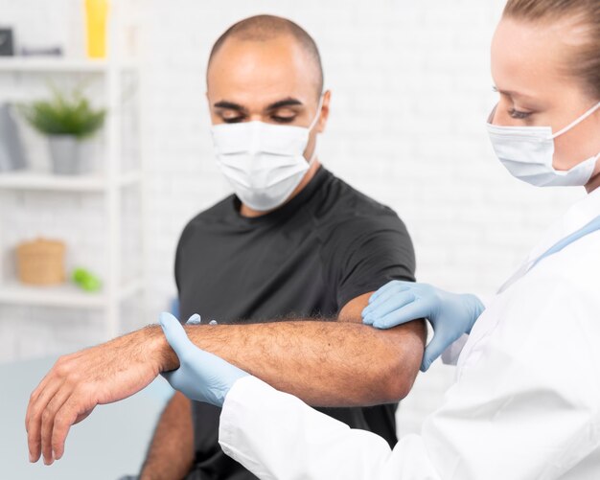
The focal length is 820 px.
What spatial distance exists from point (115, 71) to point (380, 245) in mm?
2127

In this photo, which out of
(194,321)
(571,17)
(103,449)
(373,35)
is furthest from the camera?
(373,35)

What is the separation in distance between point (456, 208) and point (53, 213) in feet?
5.80

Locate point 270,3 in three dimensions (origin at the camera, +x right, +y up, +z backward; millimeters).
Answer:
(-118, 953, -3289)

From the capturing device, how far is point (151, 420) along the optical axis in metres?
2.08

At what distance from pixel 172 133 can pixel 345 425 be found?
2588mm

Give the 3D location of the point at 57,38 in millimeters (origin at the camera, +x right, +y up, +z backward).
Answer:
(-1046, 867, -3518)

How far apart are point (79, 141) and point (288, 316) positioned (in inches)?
82.2

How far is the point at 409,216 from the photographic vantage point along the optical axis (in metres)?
3.29

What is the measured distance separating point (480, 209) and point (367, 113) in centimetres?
59

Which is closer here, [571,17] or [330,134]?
[571,17]

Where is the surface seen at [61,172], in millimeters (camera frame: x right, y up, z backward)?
(-982, 277, -3367)

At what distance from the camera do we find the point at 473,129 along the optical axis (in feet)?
10.4

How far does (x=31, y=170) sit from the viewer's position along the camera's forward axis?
359cm

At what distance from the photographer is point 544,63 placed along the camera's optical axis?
102 centimetres

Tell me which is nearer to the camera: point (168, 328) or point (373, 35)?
point (168, 328)

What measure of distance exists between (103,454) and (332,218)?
80 cm

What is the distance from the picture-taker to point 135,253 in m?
3.63

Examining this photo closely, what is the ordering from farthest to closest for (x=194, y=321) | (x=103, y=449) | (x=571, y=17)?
(x=103, y=449)
(x=194, y=321)
(x=571, y=17)

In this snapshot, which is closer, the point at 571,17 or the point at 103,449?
the point at 571,17

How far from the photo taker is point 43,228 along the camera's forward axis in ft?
12.0

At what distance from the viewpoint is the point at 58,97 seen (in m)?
3.30

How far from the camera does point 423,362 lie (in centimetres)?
131
